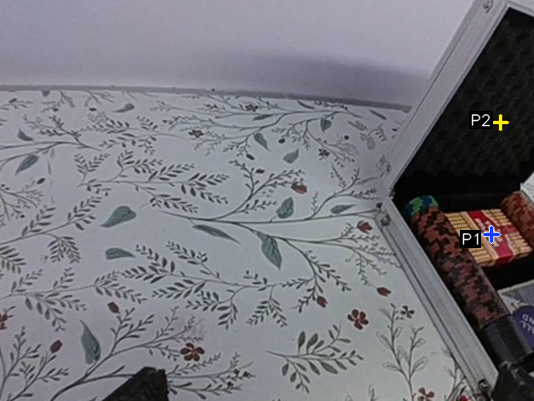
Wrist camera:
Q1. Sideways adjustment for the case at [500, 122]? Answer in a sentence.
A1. Relative to the jaws, the side-to-side position of the case at [500, 122] is 160 mm right.

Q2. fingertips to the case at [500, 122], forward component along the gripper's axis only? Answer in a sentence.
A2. Along where the gripper points, the separation between its tips and the case at [500, 122] is 300 mm.

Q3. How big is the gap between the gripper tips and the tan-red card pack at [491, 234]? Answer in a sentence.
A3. The tan-red card pack at [491, 234] sits 346 mm from the gripper's fingertips.

